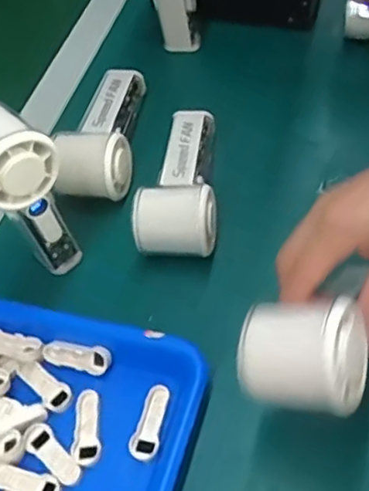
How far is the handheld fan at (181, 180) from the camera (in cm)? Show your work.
Opposite edges: (178, 110), (178, 255)
Real size ≈ 12.5 cm
Apparent size = 255 − 110 = 145 px
Focal length ≈ 580 px
Depth = focal length × real size ÷ apparent size = 580 × 12.5 ÷ 145 = 50.0 cm
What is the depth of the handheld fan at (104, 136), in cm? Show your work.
Opposite edges: (111, 69), (90, 197)
Real size ≈ 12.0 cm
Apparent size = √((111 − 90)² + (197 − 69)²) = 130 px
Depth = focal length × real size ÷ apparent size = 580 × 12.0 ÷ 130 = 53.5 cm
